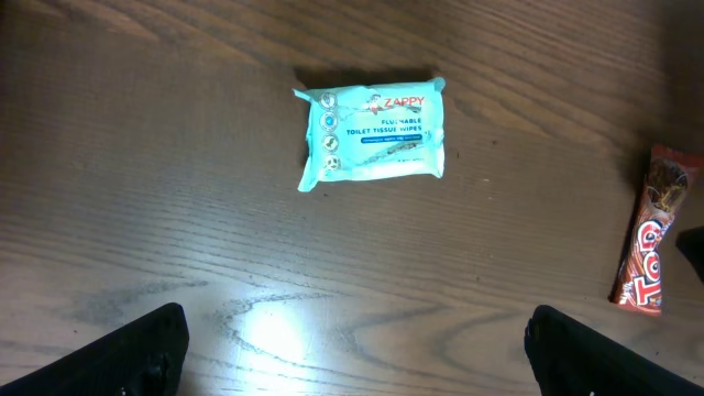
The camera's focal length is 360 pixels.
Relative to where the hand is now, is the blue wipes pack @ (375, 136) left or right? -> Right.
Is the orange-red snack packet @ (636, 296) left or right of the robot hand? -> Right.
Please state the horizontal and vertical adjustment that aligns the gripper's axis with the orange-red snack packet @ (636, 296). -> Right: 0.317 m and down: 0.201 m.
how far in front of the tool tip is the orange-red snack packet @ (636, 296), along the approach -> 0.238 m.
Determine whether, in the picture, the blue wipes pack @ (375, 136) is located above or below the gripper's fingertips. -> Above.
